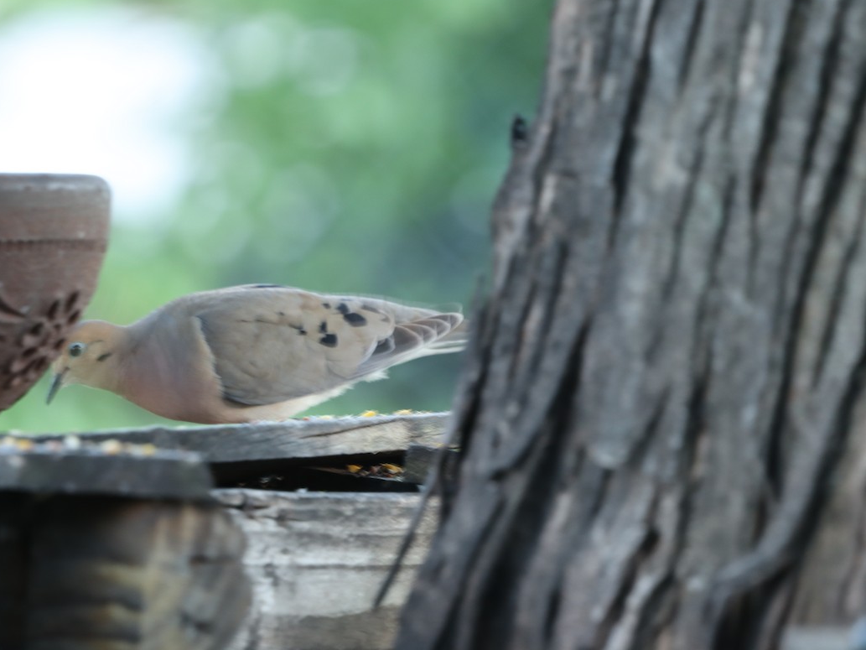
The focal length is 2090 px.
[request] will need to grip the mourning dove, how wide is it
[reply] Just about 8 cm.
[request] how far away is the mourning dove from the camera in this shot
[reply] I'd say 125 cm.
